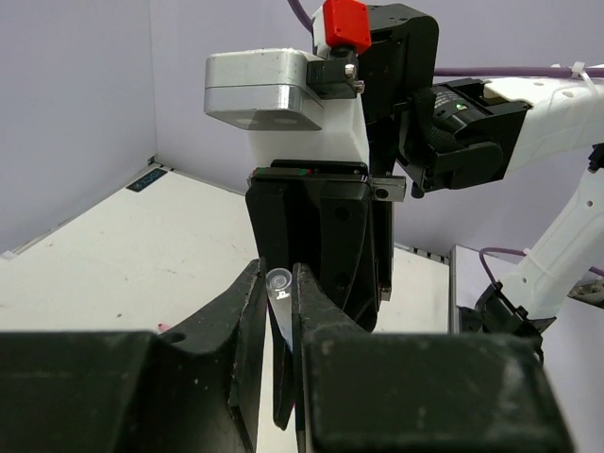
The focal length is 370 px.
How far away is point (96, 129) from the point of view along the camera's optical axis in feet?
2.343

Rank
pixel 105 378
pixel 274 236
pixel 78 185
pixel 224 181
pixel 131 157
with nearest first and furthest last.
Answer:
pixel 105 378 < pixel 274 236 < pixel 78 185 < pixel 131 157 < pixel 224 181

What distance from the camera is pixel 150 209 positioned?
713mm

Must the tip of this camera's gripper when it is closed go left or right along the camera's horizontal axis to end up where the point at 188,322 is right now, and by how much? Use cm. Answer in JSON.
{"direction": "left", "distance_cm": 2.0}

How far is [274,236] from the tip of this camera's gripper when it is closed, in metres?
0.033

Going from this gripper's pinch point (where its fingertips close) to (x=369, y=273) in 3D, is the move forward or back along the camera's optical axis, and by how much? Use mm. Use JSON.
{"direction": "forward", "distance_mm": 35}

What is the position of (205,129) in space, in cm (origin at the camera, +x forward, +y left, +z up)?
(86.1, 20.9, 23.3)

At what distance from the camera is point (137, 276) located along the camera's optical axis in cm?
58.1

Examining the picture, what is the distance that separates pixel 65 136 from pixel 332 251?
2.184ft

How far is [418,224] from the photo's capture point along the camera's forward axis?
0.825 m

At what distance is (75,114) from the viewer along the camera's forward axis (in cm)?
65.4

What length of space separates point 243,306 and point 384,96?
16.3 cm

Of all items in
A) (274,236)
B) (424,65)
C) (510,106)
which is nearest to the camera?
(274,236)

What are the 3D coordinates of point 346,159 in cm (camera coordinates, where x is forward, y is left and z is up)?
(17.2, -2.4, 3.2)

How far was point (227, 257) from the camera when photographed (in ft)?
2.134

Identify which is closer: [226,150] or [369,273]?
[369,273]

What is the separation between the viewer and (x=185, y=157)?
36.38 inches

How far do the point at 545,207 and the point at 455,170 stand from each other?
607 millimetres

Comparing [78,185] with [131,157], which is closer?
[78,185]

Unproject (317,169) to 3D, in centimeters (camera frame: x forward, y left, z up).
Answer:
(17.6, -1.1, 2.9)

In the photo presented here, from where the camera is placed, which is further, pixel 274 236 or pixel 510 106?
pixel 510 106

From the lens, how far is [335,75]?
13.4 centimetres

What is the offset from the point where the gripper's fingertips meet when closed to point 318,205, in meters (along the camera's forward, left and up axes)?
(0.029, -0.017, 0.029)

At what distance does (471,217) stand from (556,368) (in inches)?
12.39

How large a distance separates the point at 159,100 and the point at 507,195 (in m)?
0.783

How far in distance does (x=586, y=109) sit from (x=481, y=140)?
0.104 meters

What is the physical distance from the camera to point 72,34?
595 mm
